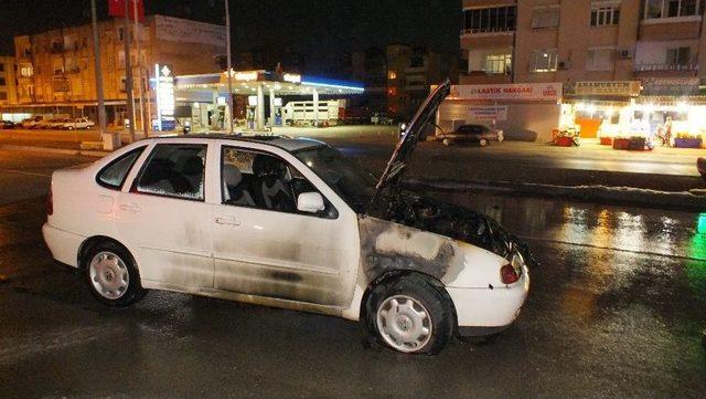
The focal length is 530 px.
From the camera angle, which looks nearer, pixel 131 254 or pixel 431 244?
pixel 431 244

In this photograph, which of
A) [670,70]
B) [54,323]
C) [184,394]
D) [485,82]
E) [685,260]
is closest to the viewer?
[184,394]

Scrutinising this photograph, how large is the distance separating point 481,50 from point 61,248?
4122 centimetres

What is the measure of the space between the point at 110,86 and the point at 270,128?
26795 millimetres

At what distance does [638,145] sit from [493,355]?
29587 millimetres

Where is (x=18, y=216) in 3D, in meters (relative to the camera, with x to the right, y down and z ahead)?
(-6.38, 0.32, 10.20)

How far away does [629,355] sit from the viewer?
4.35m

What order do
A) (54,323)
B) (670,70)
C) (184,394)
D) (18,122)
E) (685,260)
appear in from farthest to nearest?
(18,122)
(670,70)
(685,260)
(54,323)
(184,394)

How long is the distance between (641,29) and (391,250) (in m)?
38.9

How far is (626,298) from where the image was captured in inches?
225

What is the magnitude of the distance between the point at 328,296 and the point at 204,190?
1463 mm

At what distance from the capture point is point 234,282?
15.5 ft

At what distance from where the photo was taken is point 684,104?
110ft

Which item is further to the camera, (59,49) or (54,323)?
(59,49)

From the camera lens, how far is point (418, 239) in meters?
4.17

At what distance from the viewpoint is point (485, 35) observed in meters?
41.4

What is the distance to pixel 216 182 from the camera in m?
4.74

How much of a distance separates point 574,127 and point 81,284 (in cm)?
3320

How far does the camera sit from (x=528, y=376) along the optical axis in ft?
13.1

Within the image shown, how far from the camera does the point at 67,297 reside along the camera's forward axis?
5609 millimetres

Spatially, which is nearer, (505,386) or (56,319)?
(505,386)

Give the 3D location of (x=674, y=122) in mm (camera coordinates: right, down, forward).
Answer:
(20615, -4950, 34281)

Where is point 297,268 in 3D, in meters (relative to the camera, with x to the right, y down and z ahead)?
(-0.47, 0.57, 4.49)
